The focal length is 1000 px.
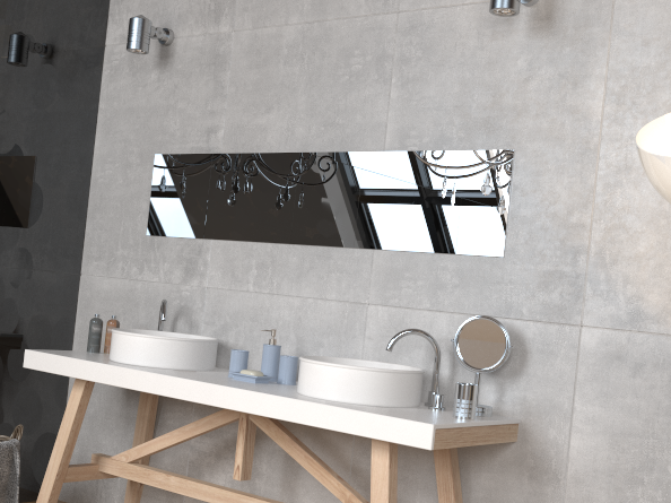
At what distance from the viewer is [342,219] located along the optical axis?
3.95m

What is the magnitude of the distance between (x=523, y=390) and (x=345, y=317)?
0.81m

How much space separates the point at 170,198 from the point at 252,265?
602 mm

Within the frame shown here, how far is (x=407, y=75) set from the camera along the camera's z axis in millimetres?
3843

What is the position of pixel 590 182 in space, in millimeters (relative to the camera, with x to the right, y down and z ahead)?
(846, -228, 3352)

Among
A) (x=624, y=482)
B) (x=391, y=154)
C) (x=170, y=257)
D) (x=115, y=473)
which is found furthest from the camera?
(x=170, y=257)

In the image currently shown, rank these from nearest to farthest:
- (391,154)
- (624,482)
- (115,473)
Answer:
(624,482) → (391,154) → (115,473)

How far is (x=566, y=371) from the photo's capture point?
10.9 ft

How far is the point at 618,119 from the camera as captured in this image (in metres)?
3.32

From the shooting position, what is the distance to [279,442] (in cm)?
368

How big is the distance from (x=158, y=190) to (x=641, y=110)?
2242 mm

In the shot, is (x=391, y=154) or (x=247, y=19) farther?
(x=247, y=19)

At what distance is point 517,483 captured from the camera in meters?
3.39

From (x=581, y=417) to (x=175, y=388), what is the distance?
4.69 ft

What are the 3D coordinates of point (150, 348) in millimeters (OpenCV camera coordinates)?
(-725, 381, 3909)

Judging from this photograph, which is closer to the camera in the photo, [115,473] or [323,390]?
[323,390]

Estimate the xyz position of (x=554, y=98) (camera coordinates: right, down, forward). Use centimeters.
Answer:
(75, -52, 346)

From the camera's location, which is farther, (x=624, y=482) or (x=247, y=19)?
(x=247, y=19)

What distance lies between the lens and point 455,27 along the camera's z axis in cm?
373

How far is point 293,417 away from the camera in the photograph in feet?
10.8

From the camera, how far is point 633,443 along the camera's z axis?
3170 mm

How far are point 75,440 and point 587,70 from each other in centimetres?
247

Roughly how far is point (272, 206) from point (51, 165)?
1.23 meters
